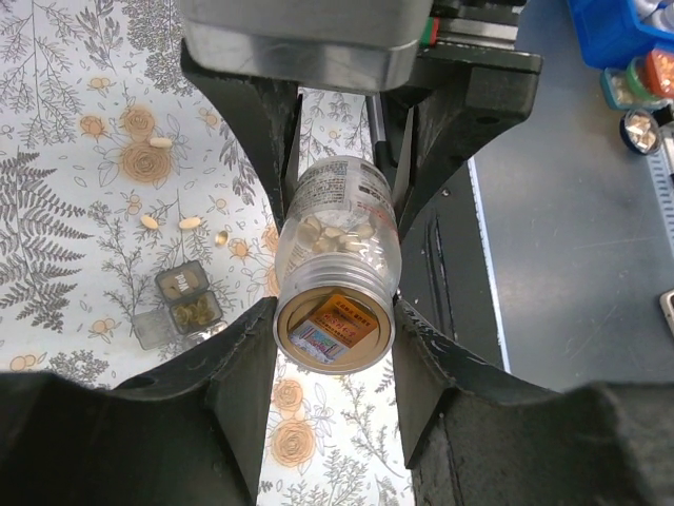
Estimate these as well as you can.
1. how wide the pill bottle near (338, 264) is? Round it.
0.05 metres
